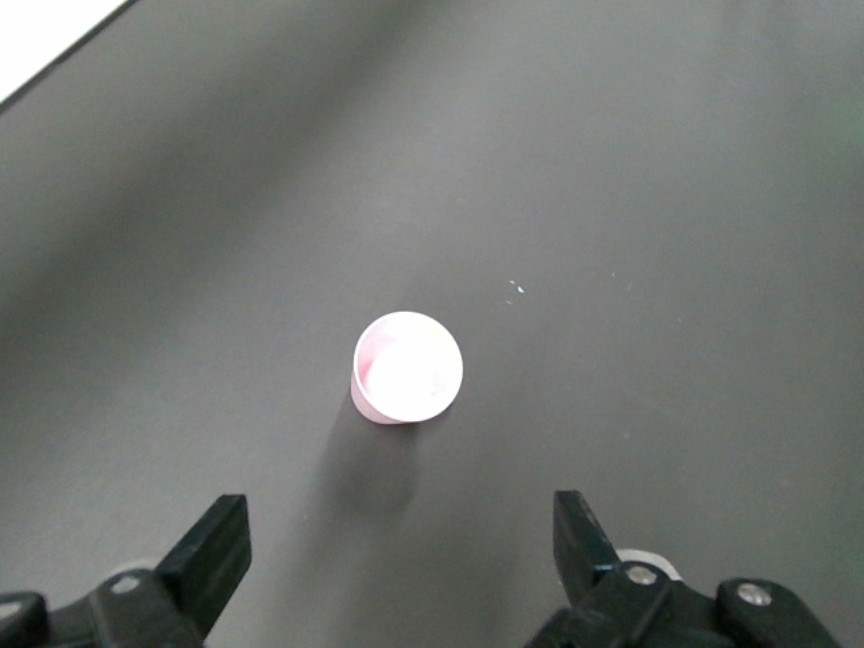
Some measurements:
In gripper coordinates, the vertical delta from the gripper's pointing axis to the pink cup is 0.003 m up.
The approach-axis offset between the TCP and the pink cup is 0.250 m.
